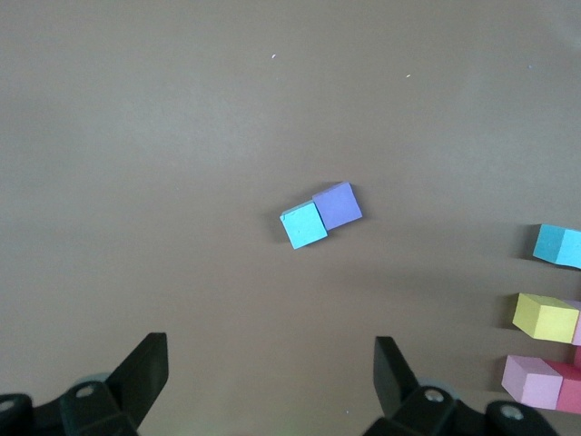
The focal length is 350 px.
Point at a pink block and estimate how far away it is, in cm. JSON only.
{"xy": [533, 383], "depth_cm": 59.1}
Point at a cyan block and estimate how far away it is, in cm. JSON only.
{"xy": [301, 220], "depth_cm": 56.4}
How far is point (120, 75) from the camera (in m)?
0.60
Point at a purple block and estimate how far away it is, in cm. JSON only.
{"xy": [336, 203], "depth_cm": 56.0}
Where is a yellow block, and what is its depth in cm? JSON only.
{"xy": [547, 318], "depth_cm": 57.4}
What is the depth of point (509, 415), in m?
0.09
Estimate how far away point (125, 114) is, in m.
0.61
